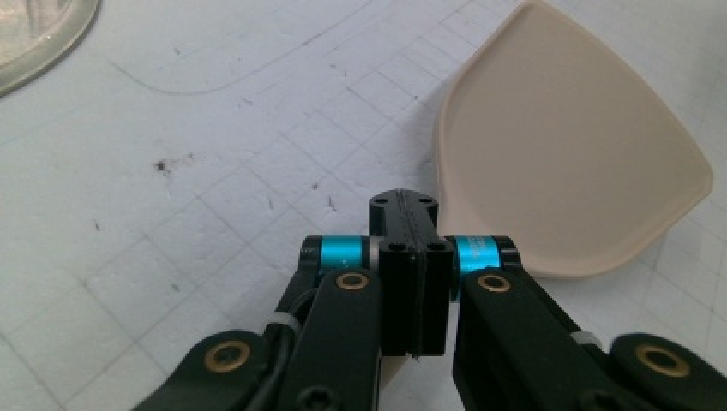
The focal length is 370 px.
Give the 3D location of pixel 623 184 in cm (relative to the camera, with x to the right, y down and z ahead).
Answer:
(9.5, -0.8, 13.6)

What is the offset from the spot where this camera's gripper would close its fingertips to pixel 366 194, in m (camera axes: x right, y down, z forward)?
(-0.009, -0.012, 0.025)

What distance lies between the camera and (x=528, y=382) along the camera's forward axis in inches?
1.91

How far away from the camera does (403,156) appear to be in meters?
0.151

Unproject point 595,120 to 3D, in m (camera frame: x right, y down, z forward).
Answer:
(0.081, -0.029, 0.128)

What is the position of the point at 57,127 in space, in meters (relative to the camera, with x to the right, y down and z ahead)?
(-0.107, -0.027, 0.128)

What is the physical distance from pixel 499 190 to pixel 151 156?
11.9 cm

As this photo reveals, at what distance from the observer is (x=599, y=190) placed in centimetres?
13.1

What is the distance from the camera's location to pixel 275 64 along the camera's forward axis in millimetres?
163

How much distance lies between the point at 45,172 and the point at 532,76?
0.168 m

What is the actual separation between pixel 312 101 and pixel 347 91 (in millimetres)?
17

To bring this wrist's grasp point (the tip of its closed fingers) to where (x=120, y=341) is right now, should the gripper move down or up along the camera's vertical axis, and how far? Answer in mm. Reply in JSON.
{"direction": "down", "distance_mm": 29}

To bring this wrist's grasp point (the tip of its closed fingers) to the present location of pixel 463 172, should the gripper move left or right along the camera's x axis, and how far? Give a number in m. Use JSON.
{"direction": "right", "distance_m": 0.023}

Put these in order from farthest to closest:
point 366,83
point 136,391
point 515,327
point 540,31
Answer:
point 366,83, point 540,31, point 136,391, point 515,327

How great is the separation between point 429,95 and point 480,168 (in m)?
0.064

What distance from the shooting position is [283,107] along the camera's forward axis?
15.2cm

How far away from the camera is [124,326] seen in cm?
10.2

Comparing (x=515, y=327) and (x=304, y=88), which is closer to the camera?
(x=515, y=327)

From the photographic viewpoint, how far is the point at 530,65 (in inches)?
5.32

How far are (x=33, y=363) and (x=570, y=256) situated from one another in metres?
0.158

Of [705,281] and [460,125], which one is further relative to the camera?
[705,281]

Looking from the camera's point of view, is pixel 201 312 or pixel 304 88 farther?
pixel 304 88

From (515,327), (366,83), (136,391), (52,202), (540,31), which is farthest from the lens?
(366,83)

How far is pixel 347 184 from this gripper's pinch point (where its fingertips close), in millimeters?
34

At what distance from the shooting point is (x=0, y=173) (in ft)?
0.383

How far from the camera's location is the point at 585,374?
0.162 feet

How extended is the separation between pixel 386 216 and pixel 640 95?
0.111 metres
